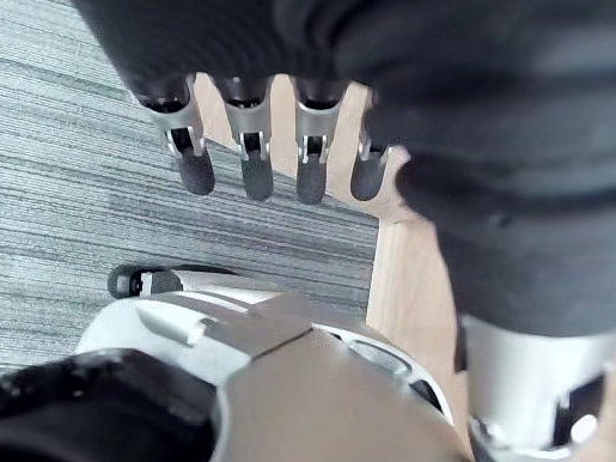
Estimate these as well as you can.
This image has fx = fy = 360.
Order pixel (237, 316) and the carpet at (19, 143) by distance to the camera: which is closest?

pixel (237, 316)

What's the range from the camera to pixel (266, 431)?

0.06 metres

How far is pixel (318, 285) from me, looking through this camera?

0.61 metres

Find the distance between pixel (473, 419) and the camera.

0.06 metres

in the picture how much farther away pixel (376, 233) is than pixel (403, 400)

0.57 metres

